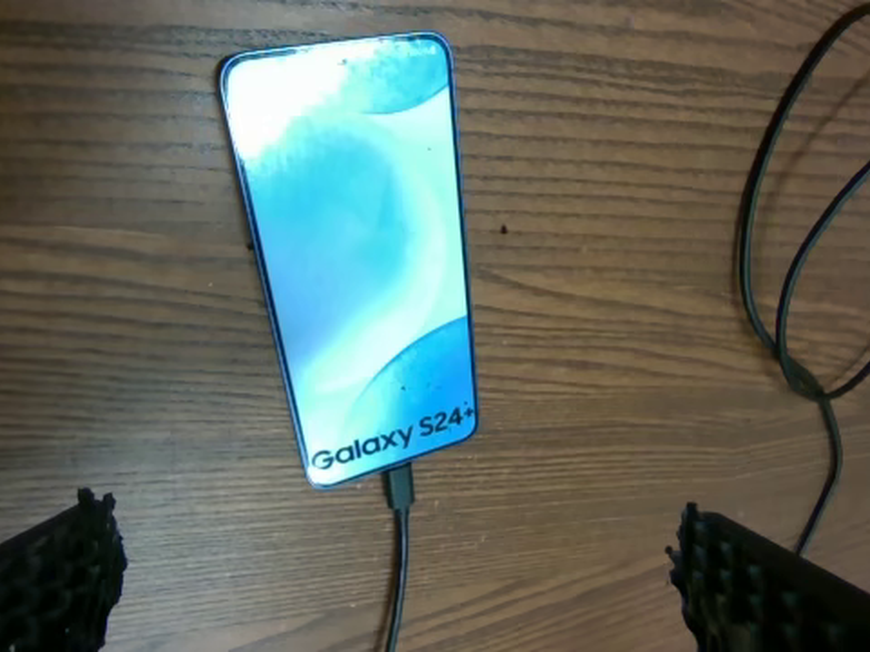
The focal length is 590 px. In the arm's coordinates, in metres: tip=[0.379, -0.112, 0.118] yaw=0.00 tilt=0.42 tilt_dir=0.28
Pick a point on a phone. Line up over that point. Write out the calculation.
Phone: pixel (339, 107)
Going straight down, the gripper lands at: (257, 310)
Gap right in the image ≈ 0.029 m
Gap up in the image ≈ 0.067 m
Image right, in the arm's axes = (cos(yaw), sin(yaw)) = (cos(0.00), sin(0.00)) = (1.000, 0.000)
Image up, in the arm's axes = (-sin(yaw), cos(yaw)) = (0.000, 1.000)
Move = gap right × image right + gap up × image up = 0.029 × (1.000, 0.000) + 0.067 × (0.000, 1.000) = (0.029, 0.067) m
Target = tip + move = (0.379, -0.112) + (0.029, 0.067) = (0.408, -0.045) m
Distance to move = √(0.029² + 0.067²) = 0.073 m
Lined up before the move (within 0.02 m)? 0.073 ≥ 0.02, so no
